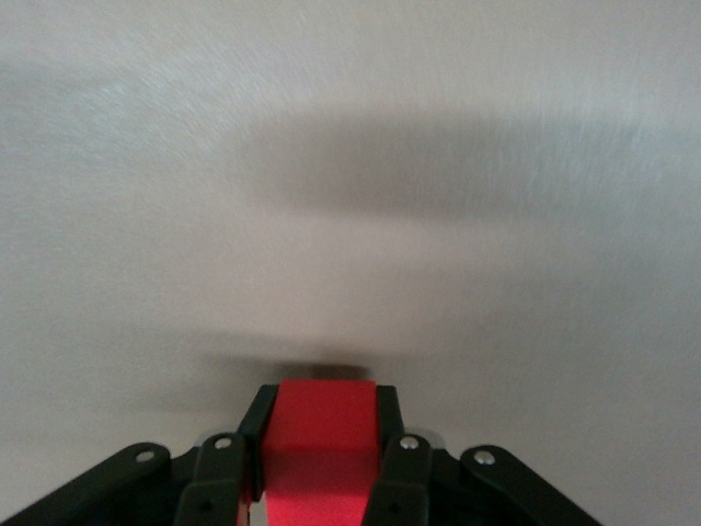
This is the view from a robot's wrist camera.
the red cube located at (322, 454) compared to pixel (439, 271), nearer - The red cube located at (322, 454).
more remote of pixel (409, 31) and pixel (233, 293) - Pixel (233, 293).
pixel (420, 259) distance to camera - 15 cm.
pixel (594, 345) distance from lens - 16 cm.
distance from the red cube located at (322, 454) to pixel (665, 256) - 14 cm.
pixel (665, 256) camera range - 15 cm.
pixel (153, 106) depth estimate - 14 cm.
